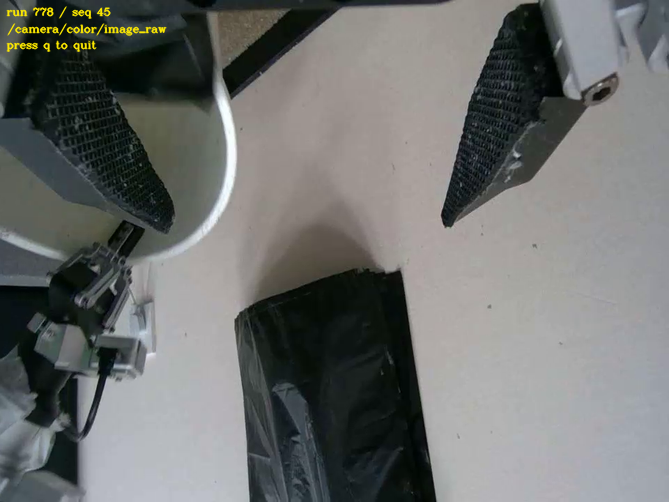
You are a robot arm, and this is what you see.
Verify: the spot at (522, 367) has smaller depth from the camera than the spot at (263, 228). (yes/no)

Yes

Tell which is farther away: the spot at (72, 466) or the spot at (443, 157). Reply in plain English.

In this photo, of the spot at (72, 466) and the spot at (443, 157), the more distant one is the spot at (72, 466).

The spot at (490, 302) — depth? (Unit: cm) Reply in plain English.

Seen from the camera, the spot at (490, 302) lies at a depth of 42 cm.

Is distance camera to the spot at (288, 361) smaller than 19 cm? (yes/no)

No

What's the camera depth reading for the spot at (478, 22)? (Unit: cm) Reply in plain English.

From the viewpoint of this photo, the spot at (478, 22) is 46 cm away.

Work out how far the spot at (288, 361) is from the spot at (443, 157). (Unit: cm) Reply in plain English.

A straight line from the spot at (288, 361) to the spot at (443, 157) would be 29 cm long.

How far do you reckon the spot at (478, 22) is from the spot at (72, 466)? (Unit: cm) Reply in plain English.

Straight-line distance, the spot at (478, 22) to the spot at (72, 466): 91 cm.

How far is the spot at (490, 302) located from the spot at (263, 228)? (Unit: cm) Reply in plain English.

As the crow flies, the spot at (490, 302) to the spot at (263, 228) is 39 cm.

